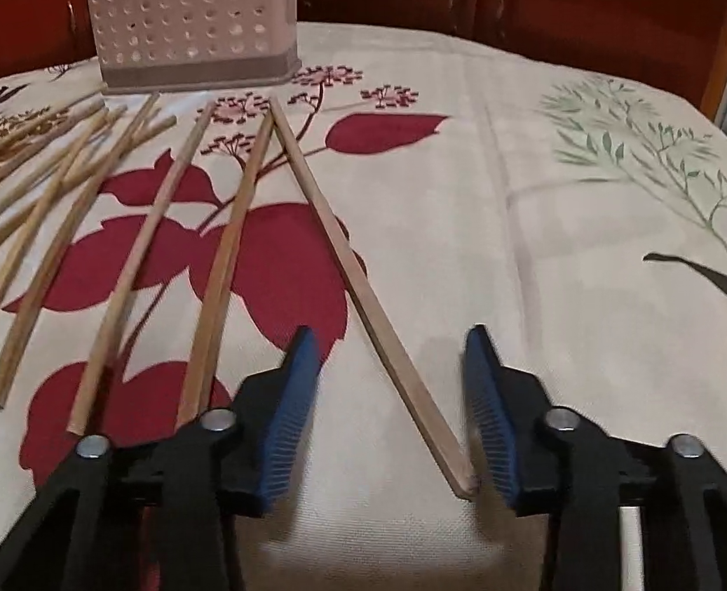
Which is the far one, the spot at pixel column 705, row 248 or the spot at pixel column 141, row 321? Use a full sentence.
Between the spot at pixel column 705, row 248 and the spot at pixel column 141, row 321, the greater distance from the camera belongs to the spot at pixel column 705, row 248.

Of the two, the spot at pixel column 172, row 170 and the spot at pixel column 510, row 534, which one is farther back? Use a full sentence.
Between the spot at pixel column 510, row 534 and the spot at pixel column 172, row 170, the one that lies farther from the camera is the spot at pixel column 172, row 170.

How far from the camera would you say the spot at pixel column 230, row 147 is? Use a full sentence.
The image puts the spot at pixel column 230, row 147 at a depth of 23.4 centimeters.

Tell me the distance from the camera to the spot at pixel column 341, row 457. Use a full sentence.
From the lens, the spot at pixel column 341, row 457 is about 11.5 centimeters away.

